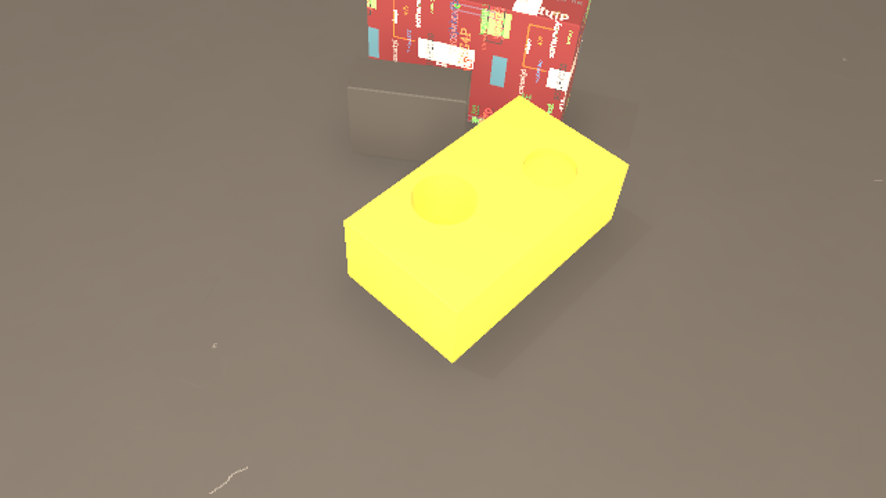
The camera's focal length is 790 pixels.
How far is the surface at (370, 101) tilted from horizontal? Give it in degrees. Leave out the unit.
90
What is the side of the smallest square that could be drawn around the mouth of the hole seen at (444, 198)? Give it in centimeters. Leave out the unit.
4
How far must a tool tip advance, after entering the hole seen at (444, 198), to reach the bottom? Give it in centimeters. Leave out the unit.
4
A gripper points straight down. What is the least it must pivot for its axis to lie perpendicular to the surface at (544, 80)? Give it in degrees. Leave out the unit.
90
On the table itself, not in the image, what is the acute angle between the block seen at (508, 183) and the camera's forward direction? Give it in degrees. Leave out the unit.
41
